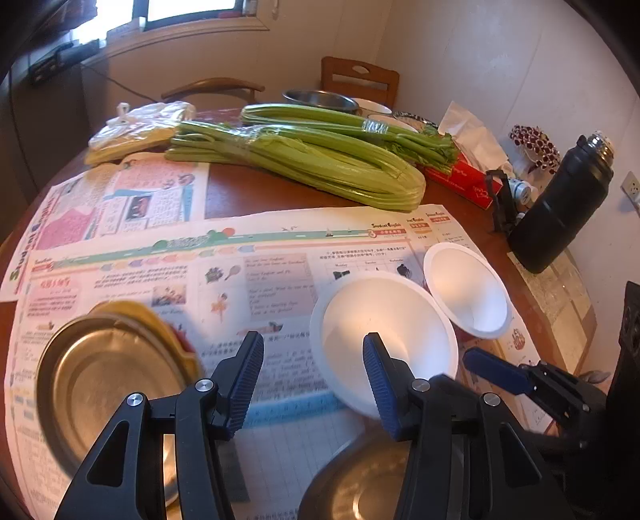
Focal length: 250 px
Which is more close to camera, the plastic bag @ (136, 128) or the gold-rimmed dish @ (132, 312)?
the gold-rimmed dish
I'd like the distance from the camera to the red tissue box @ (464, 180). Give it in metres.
~0.370 m
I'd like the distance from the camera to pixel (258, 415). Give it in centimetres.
~15.1 cm
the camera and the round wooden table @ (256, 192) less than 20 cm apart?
no
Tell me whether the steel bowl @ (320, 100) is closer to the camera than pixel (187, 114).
no
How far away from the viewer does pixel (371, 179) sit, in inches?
~11.2 in
